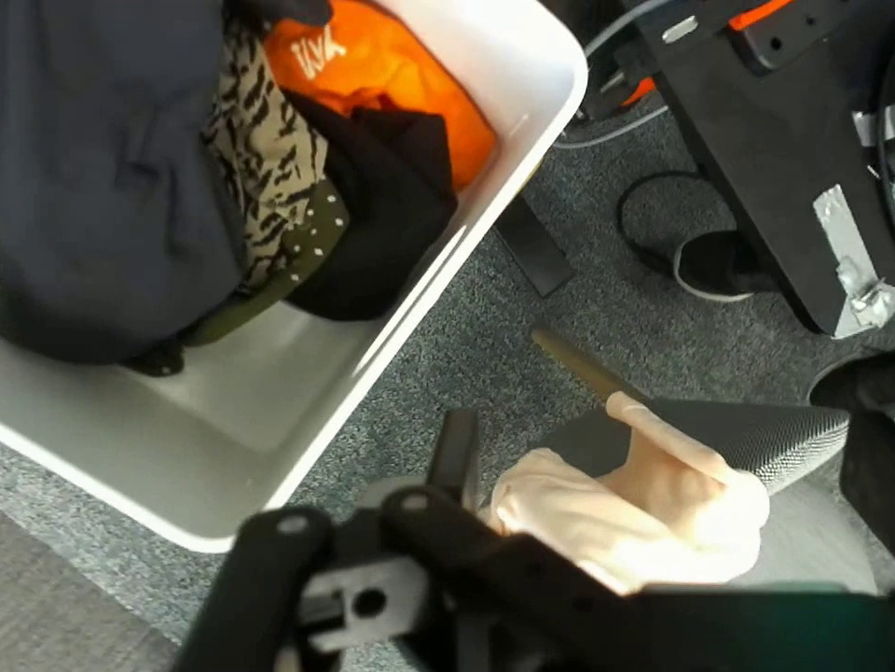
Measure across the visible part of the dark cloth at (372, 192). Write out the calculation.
Physical span ≈ 13.0 cm
Edges: (371, 318), (373, 110)
Apparent span = √((373 − 371)² + (318 − 110)²) = 208 px
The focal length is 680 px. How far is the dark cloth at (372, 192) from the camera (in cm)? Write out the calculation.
Depth = focal length × physical span / apparent span = 680 × 13.0 / 208 = 42.5 cm
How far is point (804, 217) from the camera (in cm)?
38.1
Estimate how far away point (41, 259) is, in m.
0.304
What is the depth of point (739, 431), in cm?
45.2
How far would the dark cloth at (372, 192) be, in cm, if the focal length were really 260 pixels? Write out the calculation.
Depth = focal length × physical span / apparent span = 260 × 13.0 / 208 = 16.2 cm
